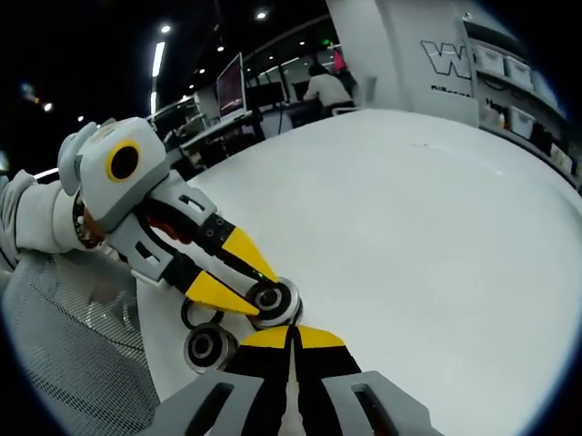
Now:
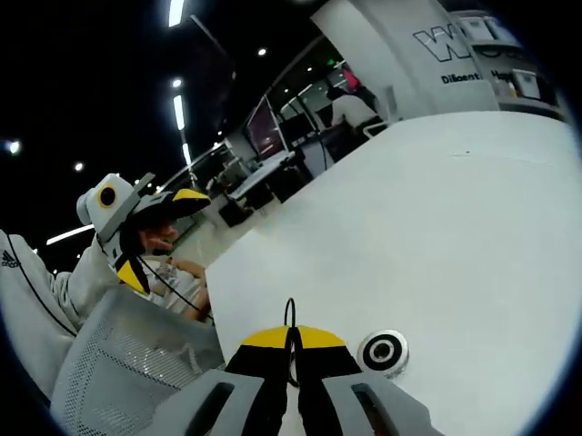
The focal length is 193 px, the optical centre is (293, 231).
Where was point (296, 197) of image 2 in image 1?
[243, 154]
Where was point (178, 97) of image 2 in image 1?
[162, 44]
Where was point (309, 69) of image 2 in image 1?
[302, 43]
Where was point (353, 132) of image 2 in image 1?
[322, 110]
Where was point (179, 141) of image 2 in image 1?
[149, 88]
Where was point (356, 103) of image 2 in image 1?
[334, 83]
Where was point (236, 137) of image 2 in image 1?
[206, 93]
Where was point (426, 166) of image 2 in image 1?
[379, 147]
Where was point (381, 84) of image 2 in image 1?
[367, 73]
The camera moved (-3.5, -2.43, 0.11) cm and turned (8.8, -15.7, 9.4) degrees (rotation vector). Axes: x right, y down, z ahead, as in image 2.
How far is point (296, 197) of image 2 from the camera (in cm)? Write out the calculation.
Match in image 1: (243, 154)
Lens distortion: too large to triangulate
Depth by eye ≈ 58.6 cm
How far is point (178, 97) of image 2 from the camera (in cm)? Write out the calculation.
Match in image 1: (162, 44)
Lens distortion: too large to triangulate
Depth by eye ≈ 178.2 cm
